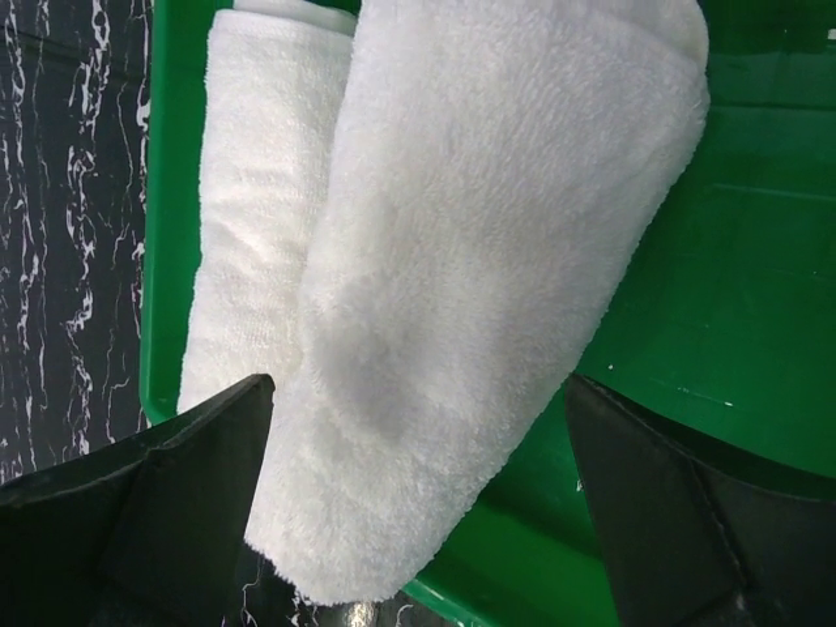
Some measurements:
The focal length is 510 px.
Distance the end effector must still advance to draw level with the white terry-cloth towel @ (515, 137) in mm? A rough figure will do.
34 mm

How far to the side of the end effector does the white terry-cloth towel @ (515, 137) lie in mm? A rough figure will do.
25 mm right

